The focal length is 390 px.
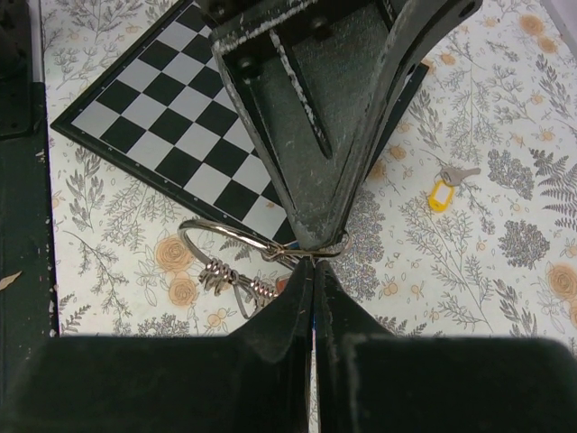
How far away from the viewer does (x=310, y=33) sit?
0.469 feet

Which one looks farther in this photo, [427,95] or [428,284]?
[427,95]

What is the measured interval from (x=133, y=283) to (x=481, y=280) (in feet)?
1.197

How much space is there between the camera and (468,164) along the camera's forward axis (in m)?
0.463

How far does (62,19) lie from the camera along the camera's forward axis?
19.99 inches

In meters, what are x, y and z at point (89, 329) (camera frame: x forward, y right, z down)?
(0.378, -0.187, 0.107)

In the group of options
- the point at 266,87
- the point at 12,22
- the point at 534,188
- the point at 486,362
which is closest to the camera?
the point at 486,362

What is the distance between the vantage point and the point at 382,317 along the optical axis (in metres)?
0.393

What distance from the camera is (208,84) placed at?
45.9cm

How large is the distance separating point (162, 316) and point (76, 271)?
0.097 meters

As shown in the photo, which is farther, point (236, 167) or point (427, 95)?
point (427, 95)

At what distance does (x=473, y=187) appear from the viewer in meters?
0.452

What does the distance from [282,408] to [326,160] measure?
10.2cm

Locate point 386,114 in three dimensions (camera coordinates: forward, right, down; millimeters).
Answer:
(151, 38, -40)

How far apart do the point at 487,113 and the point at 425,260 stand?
0.226m

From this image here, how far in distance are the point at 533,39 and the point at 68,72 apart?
629mm

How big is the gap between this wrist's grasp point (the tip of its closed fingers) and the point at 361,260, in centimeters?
27.5

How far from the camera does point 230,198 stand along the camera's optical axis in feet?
1.345

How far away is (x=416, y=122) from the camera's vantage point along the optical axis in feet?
1.578

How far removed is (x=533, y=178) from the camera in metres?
0.461

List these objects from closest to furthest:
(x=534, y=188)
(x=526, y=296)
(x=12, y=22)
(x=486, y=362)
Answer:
(x=486, y=362) < (x=526, y=296) < (x=534, y=188) < (x=12, y=22)

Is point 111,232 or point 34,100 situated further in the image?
point 34,100

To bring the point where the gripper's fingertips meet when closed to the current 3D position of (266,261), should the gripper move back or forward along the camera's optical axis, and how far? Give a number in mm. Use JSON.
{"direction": "forward", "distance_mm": 255}

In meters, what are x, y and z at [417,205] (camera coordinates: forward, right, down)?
(0.440, 0.150, -0.013)

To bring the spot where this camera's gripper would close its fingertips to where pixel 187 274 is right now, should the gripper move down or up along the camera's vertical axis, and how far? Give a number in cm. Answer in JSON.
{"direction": "down", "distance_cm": 3.9}

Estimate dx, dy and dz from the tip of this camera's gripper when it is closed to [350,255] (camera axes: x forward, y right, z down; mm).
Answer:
(266, 57, 22)

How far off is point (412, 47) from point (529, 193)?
1.319ft
